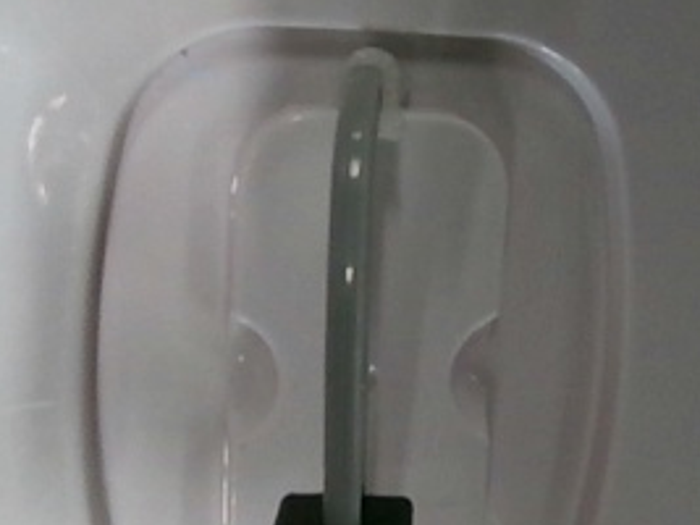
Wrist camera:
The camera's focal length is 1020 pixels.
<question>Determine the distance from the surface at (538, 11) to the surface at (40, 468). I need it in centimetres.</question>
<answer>I get 12.3cm.</answer>
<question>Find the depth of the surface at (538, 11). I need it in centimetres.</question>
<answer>Roughly 18.5cm from the viewpoint.</answer>
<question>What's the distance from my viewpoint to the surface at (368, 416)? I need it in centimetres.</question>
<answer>The camera is 19.5cm from the surface at (368, 416).</answer>
